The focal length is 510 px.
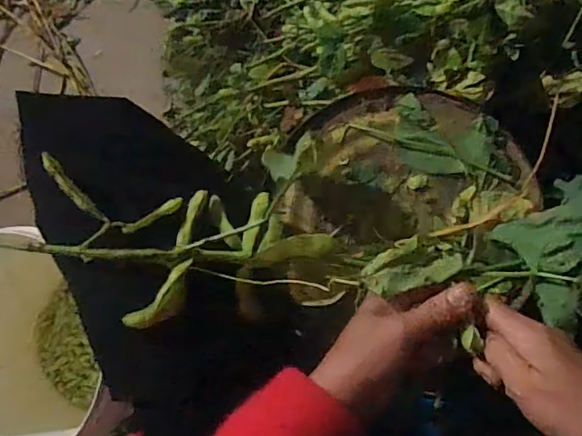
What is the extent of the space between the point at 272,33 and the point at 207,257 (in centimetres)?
45.8

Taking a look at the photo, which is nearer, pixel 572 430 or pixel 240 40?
pixel 572 430

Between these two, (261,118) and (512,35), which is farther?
(261,118)

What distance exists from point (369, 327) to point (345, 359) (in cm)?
2.6

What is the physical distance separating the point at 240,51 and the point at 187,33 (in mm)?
102

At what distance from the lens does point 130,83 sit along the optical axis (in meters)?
0.906

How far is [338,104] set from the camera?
507 mm

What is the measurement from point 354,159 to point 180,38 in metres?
0.439

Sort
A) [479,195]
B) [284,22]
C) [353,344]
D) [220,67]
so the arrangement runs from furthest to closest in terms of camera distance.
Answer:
[220,67]
[284,22]
[479,195]
[353,344]

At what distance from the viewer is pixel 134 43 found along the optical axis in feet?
2.991

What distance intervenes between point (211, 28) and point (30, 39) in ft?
1.303

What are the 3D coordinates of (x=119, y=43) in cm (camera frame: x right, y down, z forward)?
(-30.3, -30.9, 92.0)

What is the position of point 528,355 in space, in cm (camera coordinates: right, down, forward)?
(14.5, 8.4, 30.3)

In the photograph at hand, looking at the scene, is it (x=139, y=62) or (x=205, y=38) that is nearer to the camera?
(x=205, y=38)

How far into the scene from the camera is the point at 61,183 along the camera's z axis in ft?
1.111

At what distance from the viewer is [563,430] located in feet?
0.931

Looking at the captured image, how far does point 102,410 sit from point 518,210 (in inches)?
18.51

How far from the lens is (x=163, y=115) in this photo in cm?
88.4

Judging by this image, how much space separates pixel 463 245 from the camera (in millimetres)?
466

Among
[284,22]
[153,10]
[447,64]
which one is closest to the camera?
[447,64]

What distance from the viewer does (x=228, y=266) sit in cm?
36.4

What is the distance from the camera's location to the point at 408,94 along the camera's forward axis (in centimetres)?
49.5

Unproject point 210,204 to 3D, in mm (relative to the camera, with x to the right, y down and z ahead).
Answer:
(-61, -10, 391)
